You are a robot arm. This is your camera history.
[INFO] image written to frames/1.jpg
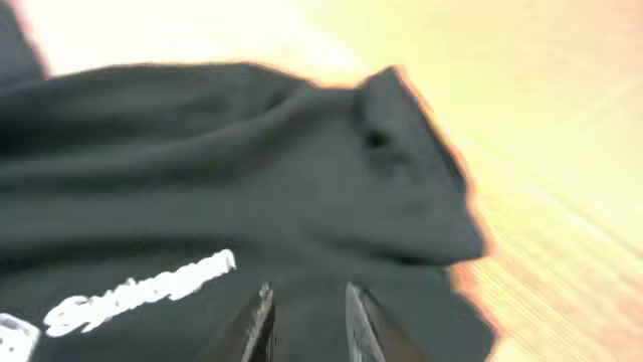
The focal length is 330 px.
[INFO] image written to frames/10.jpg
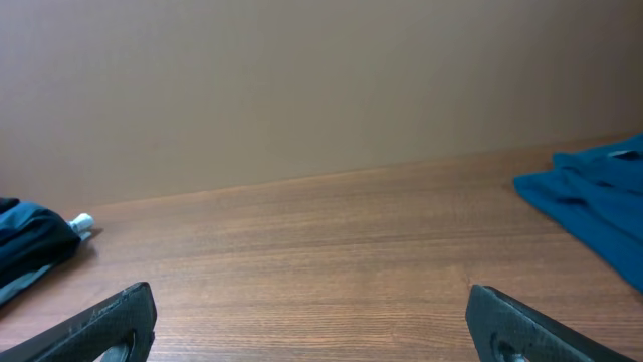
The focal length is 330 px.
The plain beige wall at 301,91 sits 57.0 cm from the camera.
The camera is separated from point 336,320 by 32.0 cm.
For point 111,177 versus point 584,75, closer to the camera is point 584,75.
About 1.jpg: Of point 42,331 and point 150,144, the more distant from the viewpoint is point 150,144.
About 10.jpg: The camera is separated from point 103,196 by 75.0 cm.
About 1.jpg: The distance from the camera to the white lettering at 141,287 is 13.1 cm.
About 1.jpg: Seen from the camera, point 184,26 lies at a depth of 23.8 cm.
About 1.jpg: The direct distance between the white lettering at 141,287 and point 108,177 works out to 5.4 cm.
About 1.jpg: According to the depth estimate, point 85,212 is 13.9 cm from the camera.
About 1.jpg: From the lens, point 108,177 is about 14.8 cm away.
